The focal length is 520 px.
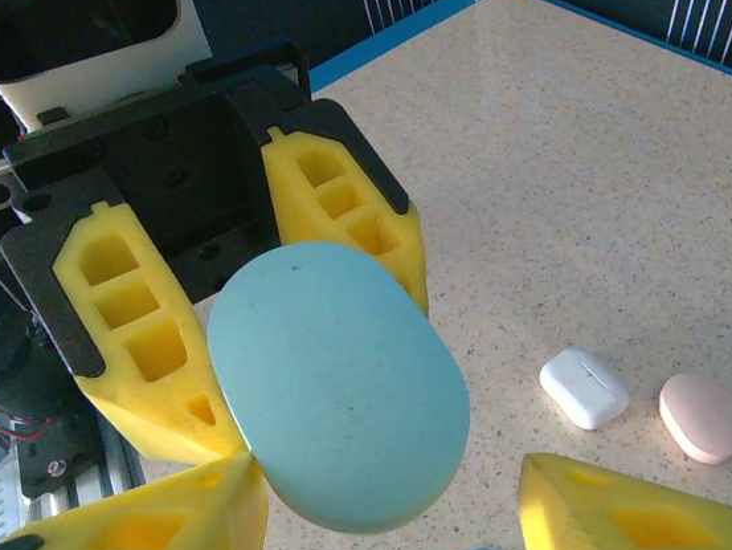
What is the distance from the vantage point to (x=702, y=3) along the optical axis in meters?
0.558

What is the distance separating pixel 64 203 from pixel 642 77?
0.631m

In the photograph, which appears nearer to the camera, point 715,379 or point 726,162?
point 715,379

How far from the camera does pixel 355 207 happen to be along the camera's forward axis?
13.1cm

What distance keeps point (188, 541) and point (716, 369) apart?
411 millimetres

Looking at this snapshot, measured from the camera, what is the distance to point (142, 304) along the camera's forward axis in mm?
111

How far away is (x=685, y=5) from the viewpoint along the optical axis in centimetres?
57.6

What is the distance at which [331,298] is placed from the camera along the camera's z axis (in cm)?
10.1

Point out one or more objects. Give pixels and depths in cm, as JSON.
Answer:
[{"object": "white case", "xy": [584, 388], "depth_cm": 36.0}, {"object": "pink case", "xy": [702, 418], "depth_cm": 32.3}]

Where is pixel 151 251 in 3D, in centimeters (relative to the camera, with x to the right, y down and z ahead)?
(-4.6, -0.5, 11.3)

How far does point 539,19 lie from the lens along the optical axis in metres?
0.701

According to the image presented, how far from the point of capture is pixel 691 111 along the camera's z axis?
1.721 ft

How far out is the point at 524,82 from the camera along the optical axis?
0.622 metres

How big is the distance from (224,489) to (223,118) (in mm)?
101

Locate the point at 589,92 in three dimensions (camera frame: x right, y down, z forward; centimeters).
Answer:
(25.6, -20.9, 58.4)

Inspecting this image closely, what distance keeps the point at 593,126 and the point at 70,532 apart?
1.938 ft

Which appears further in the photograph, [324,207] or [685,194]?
[685,194]

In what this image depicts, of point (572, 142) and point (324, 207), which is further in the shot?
point (572, 142)
